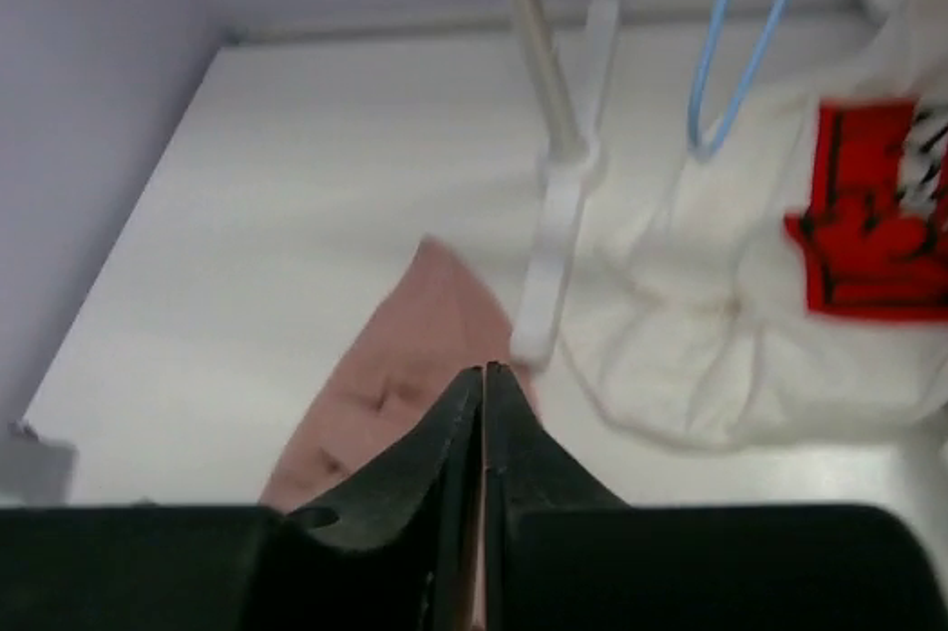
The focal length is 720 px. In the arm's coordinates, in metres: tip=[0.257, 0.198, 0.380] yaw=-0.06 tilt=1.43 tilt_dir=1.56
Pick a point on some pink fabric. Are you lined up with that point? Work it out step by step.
Pink fabric: at (440, 326)
Spot straight below the gripper: (696, 608)
Gap right in the image ≈ -0.165 m
Gap up in the image ≈ 0.211 m
Image right, in the arm's axes = (cos(yaw), sin(yaw)) = (cos(-0.06), sin(-0.06)) = (0.998, -0.060)
Image up, in the arm's axes = (-sin(yaw), cos(yaw)) = (0.060, 0.998)
Move = gap right * image right + gap up * image up = -0.165 * (0.998, -0.060) + 0.211 * (0.060, 0.998) = (-0.152, 0.220) m
Target = tip + move = (0.257, 0.198) + (-0.152, 0.220) = (0.105, 0.418) m
Distance to move = sqrt((-0.152)^2 + 0.220^2) = 0.267 m
Lined up (within 0.02 m)? 0.267 >= 0.02, so no
